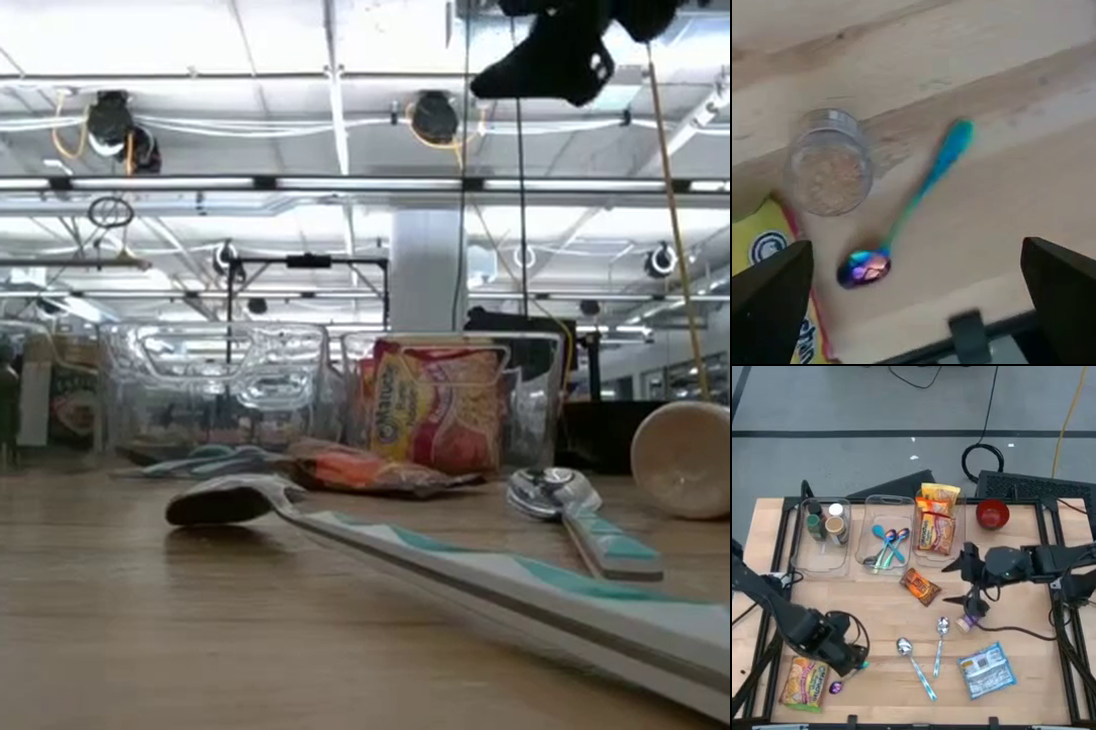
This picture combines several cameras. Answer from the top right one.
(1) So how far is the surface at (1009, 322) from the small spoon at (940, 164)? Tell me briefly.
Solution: Roughly 14.6 cm.
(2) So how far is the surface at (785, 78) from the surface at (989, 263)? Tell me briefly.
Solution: Roughly 17.9 cm.
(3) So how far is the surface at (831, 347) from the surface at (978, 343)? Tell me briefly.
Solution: Roughly 11.2 cm.
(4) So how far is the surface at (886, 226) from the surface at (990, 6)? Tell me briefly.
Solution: Roughly 13.8 cm.
